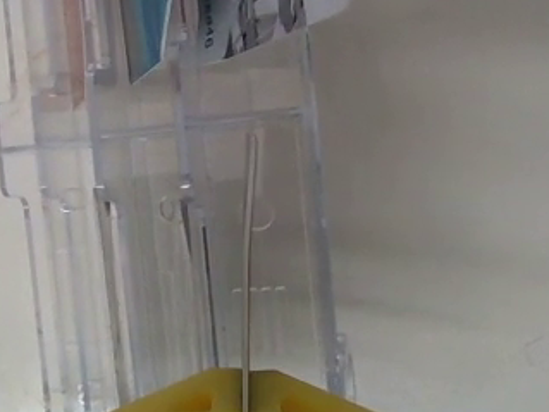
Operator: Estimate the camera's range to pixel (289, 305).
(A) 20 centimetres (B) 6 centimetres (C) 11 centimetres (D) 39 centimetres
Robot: (A) 20 centimetres
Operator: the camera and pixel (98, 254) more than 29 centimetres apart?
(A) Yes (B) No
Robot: (B) No
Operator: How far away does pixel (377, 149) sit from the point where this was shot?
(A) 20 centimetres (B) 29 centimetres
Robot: (A) 20 centimetres
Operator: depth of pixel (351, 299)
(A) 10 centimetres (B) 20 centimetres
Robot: (B) 20 centimetres
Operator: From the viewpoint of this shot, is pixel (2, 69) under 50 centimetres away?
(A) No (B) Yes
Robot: (B) Yes
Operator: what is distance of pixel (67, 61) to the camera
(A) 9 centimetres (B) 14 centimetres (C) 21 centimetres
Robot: (C) 21 centimetres
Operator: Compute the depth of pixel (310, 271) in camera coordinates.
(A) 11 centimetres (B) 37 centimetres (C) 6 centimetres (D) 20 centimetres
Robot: (D) 20 centimetres
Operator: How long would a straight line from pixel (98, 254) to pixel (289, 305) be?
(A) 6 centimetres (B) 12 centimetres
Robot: (A) 6 centimetres
